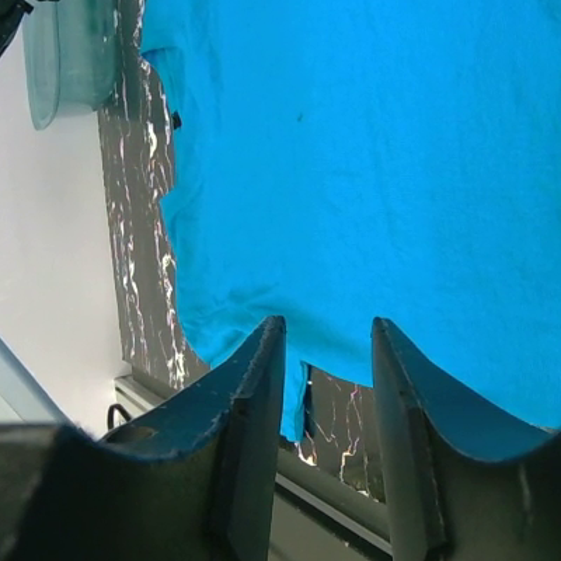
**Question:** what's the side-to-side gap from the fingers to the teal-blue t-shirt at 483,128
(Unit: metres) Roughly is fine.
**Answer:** right: 0.07 metres

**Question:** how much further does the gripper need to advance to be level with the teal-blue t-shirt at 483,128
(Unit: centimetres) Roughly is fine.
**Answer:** around 12 centimetres

